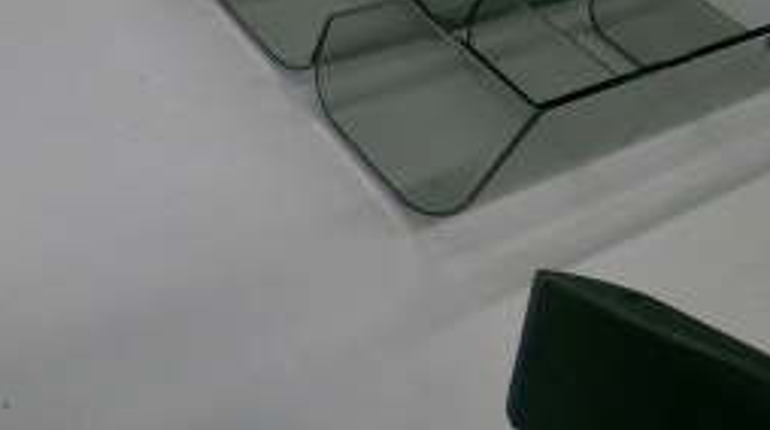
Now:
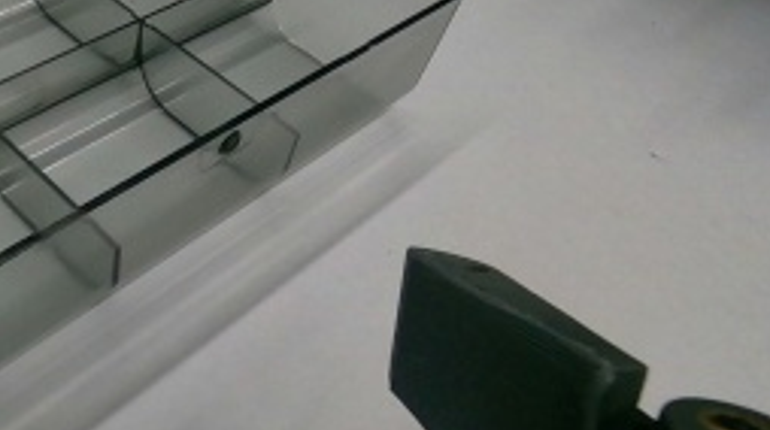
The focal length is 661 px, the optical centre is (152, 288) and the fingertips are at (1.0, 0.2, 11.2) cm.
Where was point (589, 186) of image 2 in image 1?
out of view
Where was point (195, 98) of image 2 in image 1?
[645, 27]
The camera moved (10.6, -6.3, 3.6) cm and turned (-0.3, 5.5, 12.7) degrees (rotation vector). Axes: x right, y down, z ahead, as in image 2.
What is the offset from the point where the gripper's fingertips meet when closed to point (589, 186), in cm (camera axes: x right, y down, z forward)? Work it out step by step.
Match in image 1: out of view, so can't triangulate
Depth by eye ≈ 19.9 cm
Right of the camera = (x − centre x) × depth / focal length = (589 − 152) × 19.9 / 661 = 13.2 cm
Down from the camera = (y − centre y) × depth / focal length = (186 − 288) × 19.9 / 661 = -3.1 cm
Offset = (right, down, depth) − fingertips = (13.2, -3.1, 19.9) − (1.0, 0.2, 11.2) = (12.2, -3.3, 8.7) cm
Would closing now pinch that exact spot? no
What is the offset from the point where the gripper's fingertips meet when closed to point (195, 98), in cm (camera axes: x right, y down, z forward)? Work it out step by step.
Match in image 1: (645, 27)
Lens distortion: small
Without the rotation = (645, 27) rotated by (0.3, -5.5, -12.7) degrees = (490, -51)
Parallax in x = 490 − 195 = 295 px
Pixels from centre = 490 − 152 = 338 px
Depth = (focal length × move right − pixels from centre × move ahead) / parallax = (661 × 10.6 − 338 × 3.6) / 295 = (7006.6 − 1216.8) / 295 = 5789.8 / 295 = 19.6 cm
Right of the camera = (x − centre x) × depth / focal length = (195 − 152) × 19.6 / 661 = 1.3 cm
Down from the camera = (y − centre y) × depth / focal length = (98 − 288) × 19.6 / 661 = -5.6 cm
Offset = (right, down, depth) − fingertips = (1.3, -5.6, 19.6) − (1.0, 0.2, 11.2) = (0.3, -5.8, 8.4) cm
Would closing now pinch that exact spot? no
